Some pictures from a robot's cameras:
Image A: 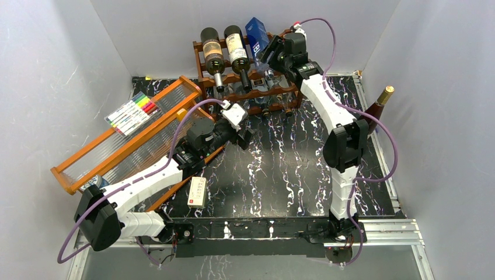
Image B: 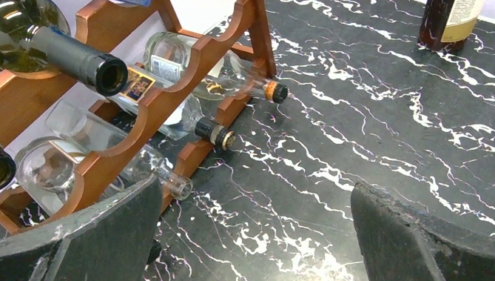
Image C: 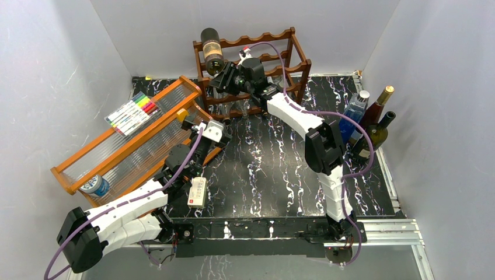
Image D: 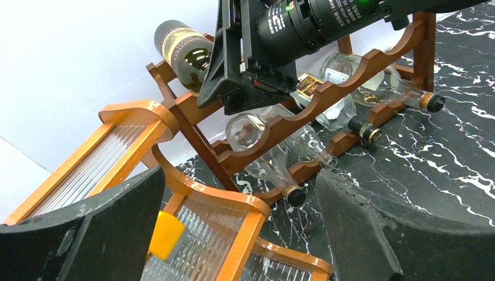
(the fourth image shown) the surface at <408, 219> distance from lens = 8 cm.
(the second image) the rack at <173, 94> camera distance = 38 cm.
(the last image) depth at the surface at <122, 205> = 10 cm.
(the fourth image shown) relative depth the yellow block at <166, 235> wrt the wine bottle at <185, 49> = -7 cm.
